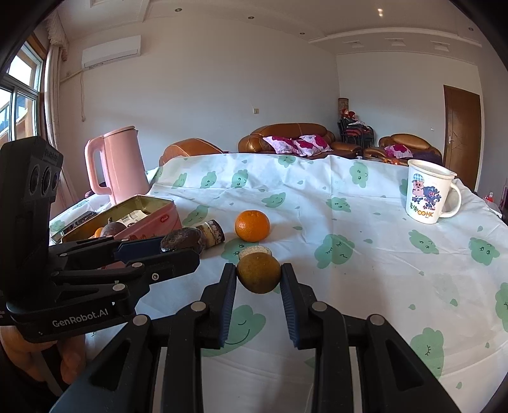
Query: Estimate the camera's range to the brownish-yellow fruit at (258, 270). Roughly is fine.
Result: Approximately 11 cm.
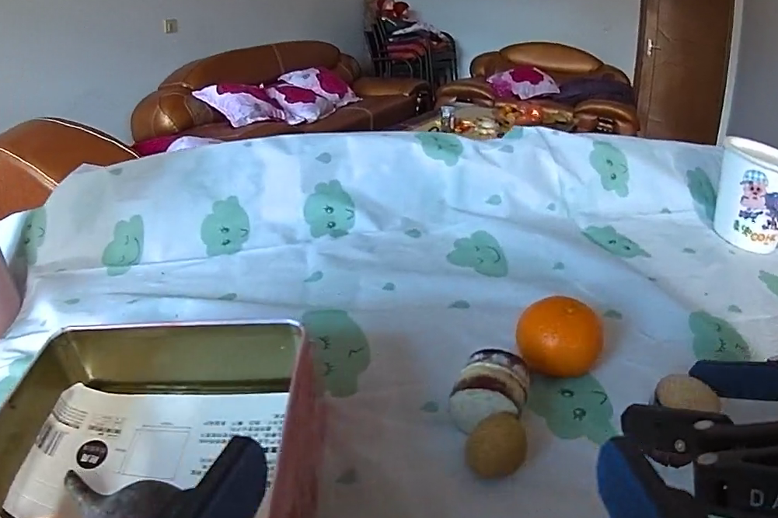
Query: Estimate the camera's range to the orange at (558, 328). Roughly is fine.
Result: Approximately 23 cm.
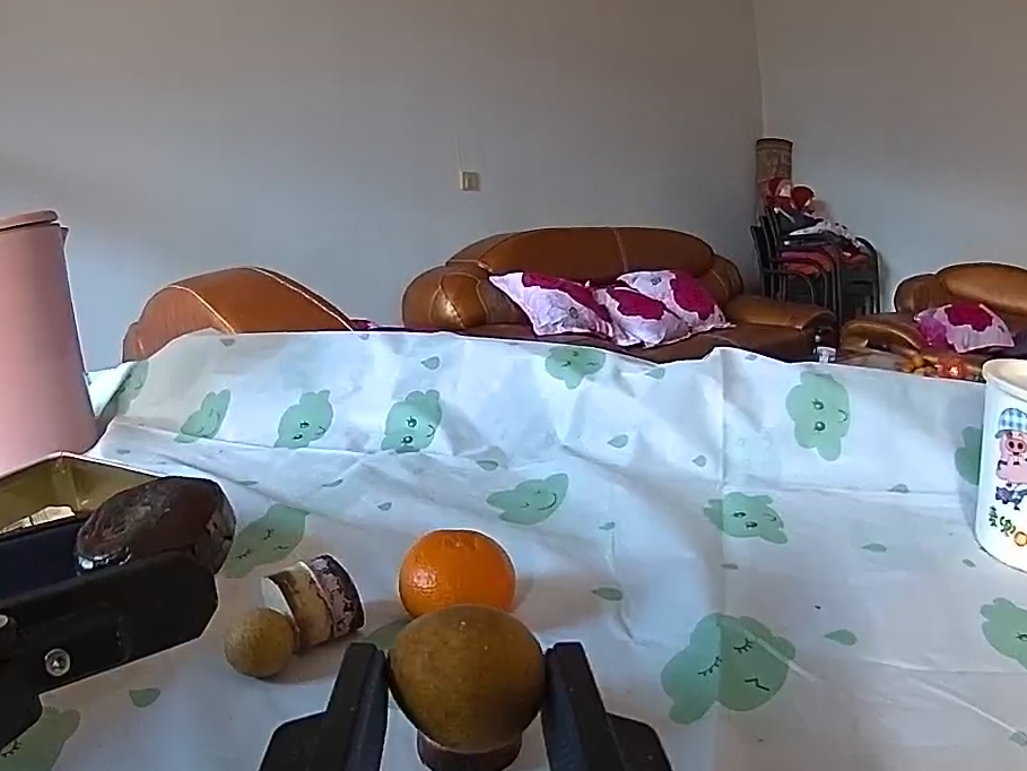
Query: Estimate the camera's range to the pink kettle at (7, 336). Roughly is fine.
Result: Approximately 47 cm.
